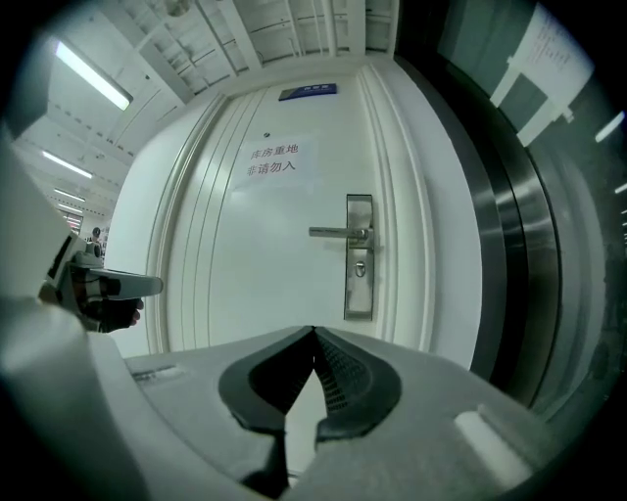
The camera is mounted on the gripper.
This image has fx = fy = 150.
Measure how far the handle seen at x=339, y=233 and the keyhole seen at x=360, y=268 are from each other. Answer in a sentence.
Measured in 3D, the distance from the handle seen at x=339, y=233 to the keyhole seen at x=360, y=268 is 0.10 m.

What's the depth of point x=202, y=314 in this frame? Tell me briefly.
From the lens, point x=202, y=314 is about 0.41 m away.

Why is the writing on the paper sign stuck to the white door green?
The writing on that sign is actually red, not green.

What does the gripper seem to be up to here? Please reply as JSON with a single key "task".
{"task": "approaching a closed door, probably to open it"}

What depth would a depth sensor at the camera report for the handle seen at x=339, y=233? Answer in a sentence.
The distance from the camera to the handle seen at x=339, y=233 is 0.31 m.

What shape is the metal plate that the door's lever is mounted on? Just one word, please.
Rectangular

